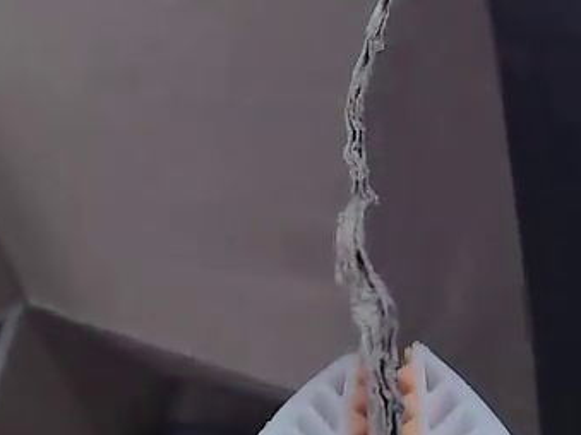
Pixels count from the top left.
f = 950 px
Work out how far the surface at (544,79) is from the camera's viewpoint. 334 mm
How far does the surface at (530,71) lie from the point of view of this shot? 338 mm
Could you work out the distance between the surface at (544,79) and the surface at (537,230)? 61 mm
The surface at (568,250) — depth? 302 mm
